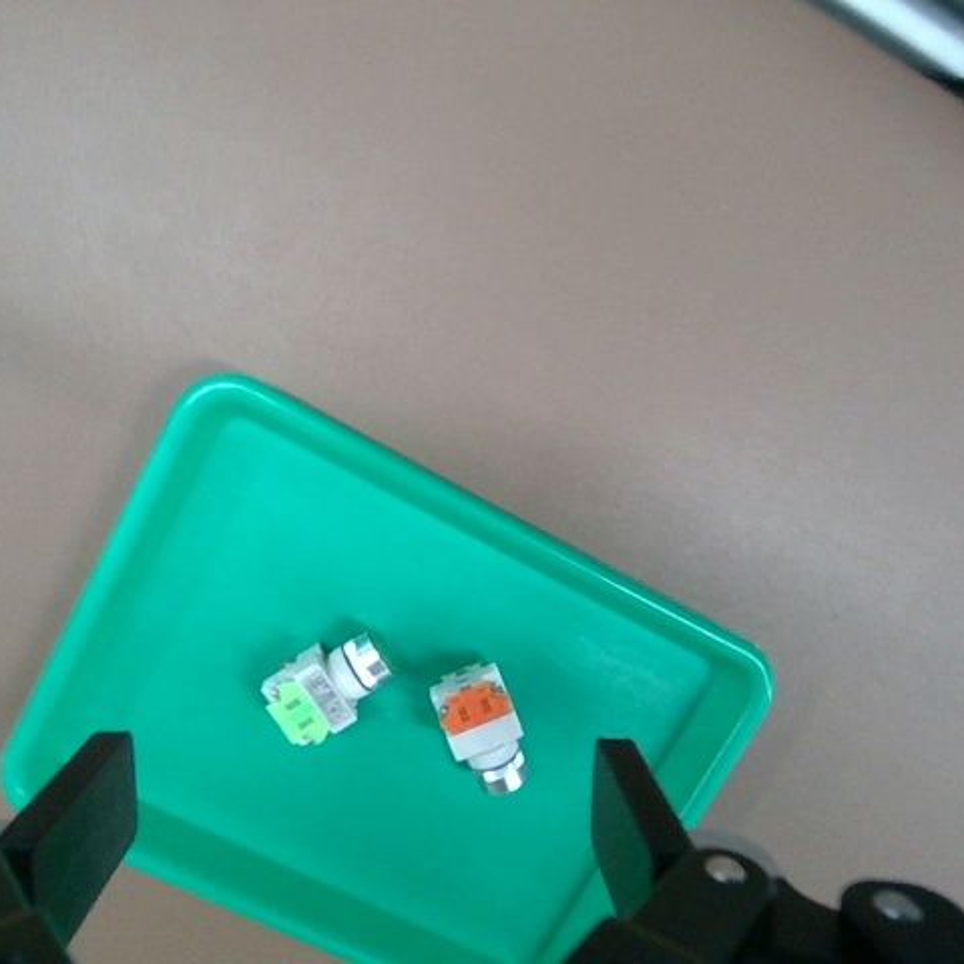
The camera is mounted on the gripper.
Is the green tray at x=165, y=583 positioned less than 40 cm from the arm's fingertips?
Yep
Quick one: is the green button at x=318, y=689 leftward of the tool tip?
Yep
gap between jaw tips and the orange-ended switch at x=478, y=719? Round it.
It measures 23 cm.
